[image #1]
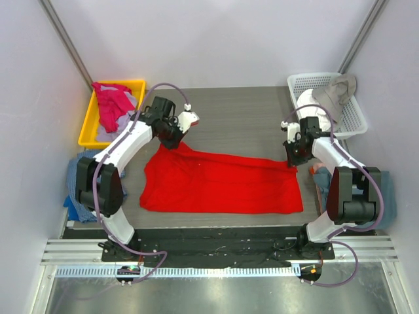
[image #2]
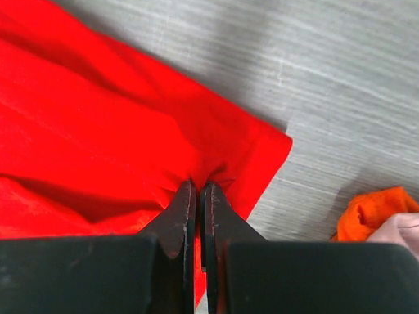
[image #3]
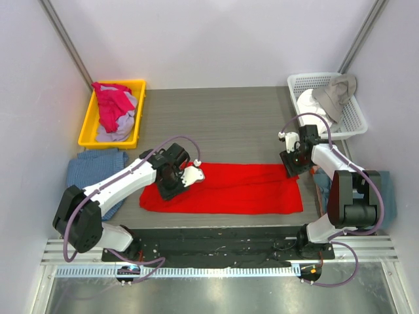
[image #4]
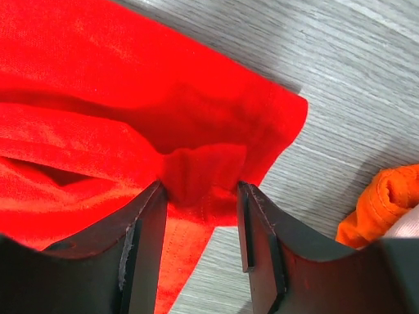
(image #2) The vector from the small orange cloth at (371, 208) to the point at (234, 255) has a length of 7 in.
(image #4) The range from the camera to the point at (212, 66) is 5 in.
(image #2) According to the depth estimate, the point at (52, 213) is 8 in from the camera.
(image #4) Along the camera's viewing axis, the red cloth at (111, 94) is 6 in out.
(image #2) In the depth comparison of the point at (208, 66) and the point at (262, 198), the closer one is the point at (208, 66).
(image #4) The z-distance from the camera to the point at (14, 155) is 6 in.
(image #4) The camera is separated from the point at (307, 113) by 6 in.
